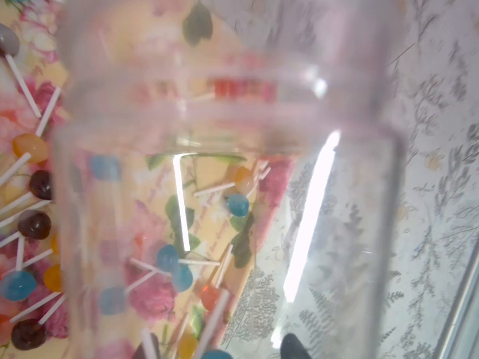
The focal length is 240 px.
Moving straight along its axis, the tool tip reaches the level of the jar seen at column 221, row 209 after 3.1 in.
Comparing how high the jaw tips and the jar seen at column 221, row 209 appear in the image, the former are lower.
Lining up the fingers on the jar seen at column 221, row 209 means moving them 0.0 in left and 0.6 in up.
